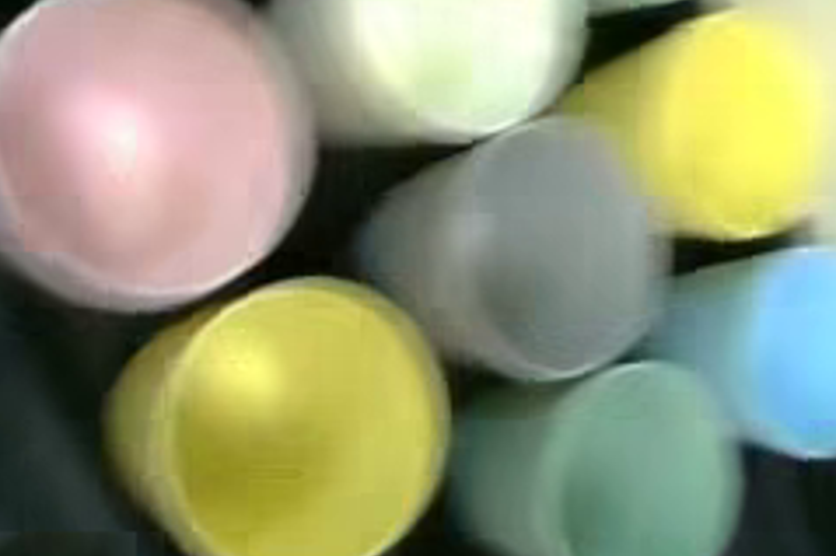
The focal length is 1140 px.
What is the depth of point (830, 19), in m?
0.497
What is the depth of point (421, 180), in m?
0.385
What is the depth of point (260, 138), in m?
0.317
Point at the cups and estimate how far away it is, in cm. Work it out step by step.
Location: (515, 253)
Opposite edges: (461, 155), (580, 377)
Apparent size = sqrt((580 - 461)^2 + (377 - 155)^2) = 252 px
True size: about 8.3 cm
Distance from the camera = focal length * true size / apparent size = 1140 * 8.3 / 252 = 37.5 cm
